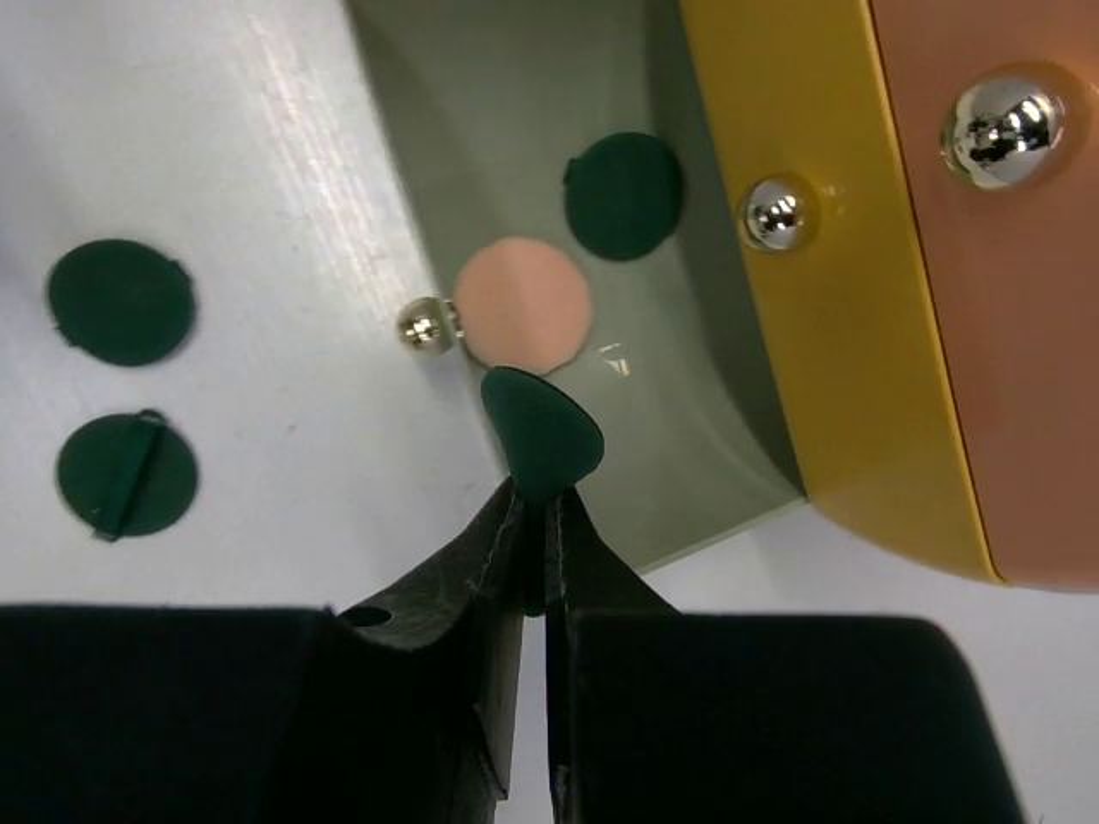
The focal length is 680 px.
Operator: Width of the silver knob at (1005, 127) please. Tell me briefly.
Robot: 1.9 cm wide.
Operator: Camera distance of the silver knob at (1005, 127)? Tell me briefly.
Robot: Estimated at 11.7 cm.
